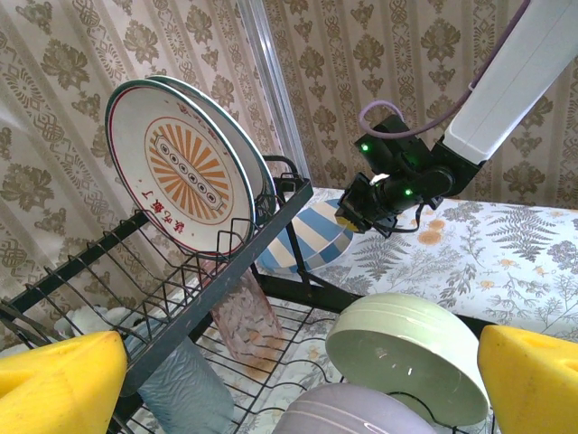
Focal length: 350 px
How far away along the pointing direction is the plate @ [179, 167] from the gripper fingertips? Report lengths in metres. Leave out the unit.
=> 0.288
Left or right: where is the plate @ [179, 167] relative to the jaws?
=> left
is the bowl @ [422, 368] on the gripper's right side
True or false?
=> True
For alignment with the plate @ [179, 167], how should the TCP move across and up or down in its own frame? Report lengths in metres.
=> left 0.122 / down 0.043
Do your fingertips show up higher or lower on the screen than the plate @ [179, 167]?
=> Lower
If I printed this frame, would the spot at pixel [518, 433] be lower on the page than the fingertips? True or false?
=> True
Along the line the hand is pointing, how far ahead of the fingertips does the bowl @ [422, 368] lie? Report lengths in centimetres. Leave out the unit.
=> 18.4
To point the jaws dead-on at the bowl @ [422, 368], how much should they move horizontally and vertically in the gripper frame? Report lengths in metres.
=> right 0.130 / down 0.221
